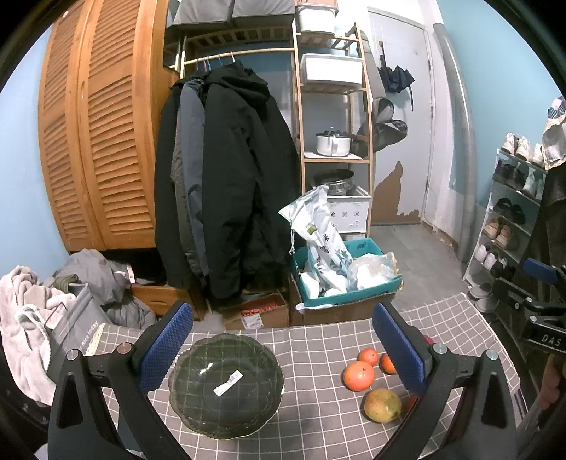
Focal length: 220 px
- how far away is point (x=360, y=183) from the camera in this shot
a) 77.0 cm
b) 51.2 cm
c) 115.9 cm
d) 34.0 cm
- c) 115.9 cm
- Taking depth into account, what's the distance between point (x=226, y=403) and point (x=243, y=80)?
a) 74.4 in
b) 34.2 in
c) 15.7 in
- b) 34.2 in
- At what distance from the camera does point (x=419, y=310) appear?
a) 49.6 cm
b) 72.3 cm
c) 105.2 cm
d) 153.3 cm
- a) 49.6 cm
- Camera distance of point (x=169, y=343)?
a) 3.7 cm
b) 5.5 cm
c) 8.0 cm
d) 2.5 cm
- c) 8.0 cm
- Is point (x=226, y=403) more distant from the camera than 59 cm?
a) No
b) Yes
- a) No
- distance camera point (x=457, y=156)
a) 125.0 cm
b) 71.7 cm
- a) 125.0 cm
